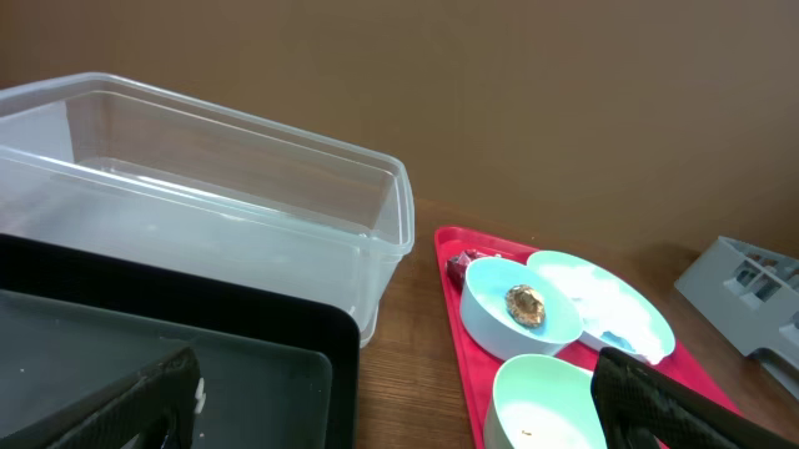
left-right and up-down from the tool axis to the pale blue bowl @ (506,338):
right: 3.6 inches / down: 6.6 inches
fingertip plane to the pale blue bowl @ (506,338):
7.9 inches
